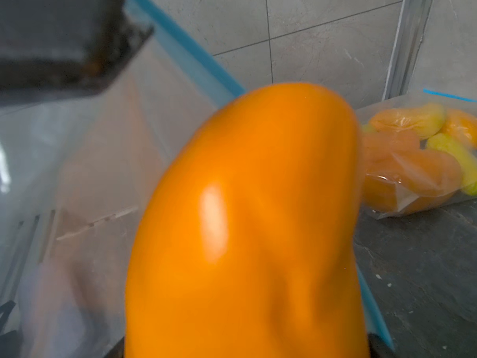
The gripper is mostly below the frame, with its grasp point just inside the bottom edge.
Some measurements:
**Would the bag at pixel (421, 161) remain out ahead of the end effector after it moves 400 mm forward?**
no

**The bag at pixel (421, 161), relative to the gripper: left side or right side?**
right

